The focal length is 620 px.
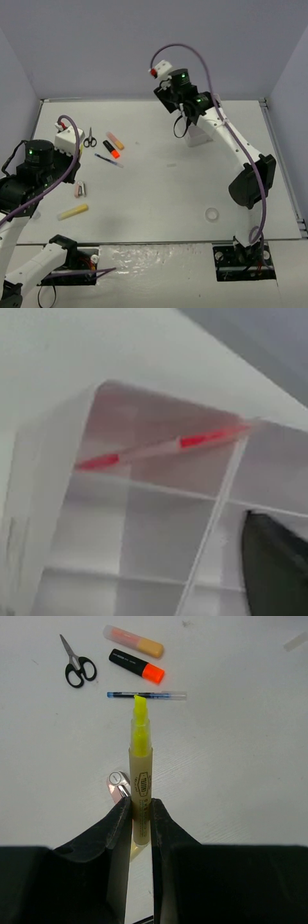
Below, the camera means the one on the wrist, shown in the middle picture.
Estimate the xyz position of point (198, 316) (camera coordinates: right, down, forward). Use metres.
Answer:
(0.037, -0.124, 0.525)

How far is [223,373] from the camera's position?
52.4cm

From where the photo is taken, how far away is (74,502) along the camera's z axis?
1.370ft

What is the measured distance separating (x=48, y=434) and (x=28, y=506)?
0.045 metres

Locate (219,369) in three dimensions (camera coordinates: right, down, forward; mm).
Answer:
(54, -77, 522)

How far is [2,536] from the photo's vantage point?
408mm

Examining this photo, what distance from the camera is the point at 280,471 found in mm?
429

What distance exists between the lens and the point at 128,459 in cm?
39.5

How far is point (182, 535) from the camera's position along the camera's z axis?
390 millimetres

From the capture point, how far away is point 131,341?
1.581 feet

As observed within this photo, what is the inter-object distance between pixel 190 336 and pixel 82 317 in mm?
97

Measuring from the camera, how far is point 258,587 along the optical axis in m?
0.134

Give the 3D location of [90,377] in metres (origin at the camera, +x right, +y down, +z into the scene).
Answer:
(-0.048, -0.063, 0.461)

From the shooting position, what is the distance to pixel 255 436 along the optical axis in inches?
15.05
